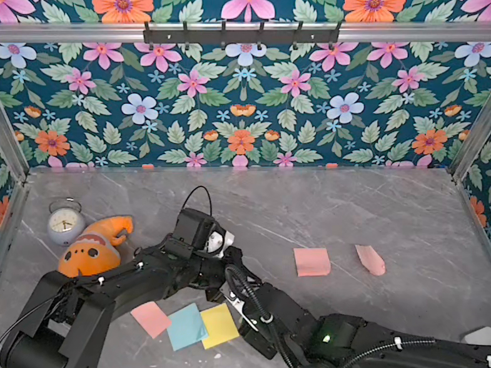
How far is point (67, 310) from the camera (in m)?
0.55
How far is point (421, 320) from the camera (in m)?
0.96
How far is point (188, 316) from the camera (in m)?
0.95
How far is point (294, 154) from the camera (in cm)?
123.2
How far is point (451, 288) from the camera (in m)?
1.01
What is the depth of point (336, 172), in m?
1.24
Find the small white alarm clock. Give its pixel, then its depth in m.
(67, 223), 1.065 m
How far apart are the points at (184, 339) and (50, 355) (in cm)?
45.0
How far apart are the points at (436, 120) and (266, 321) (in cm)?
81.7
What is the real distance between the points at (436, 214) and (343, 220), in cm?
23.6
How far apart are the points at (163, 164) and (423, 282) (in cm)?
71.2
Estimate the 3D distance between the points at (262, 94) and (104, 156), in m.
0.45
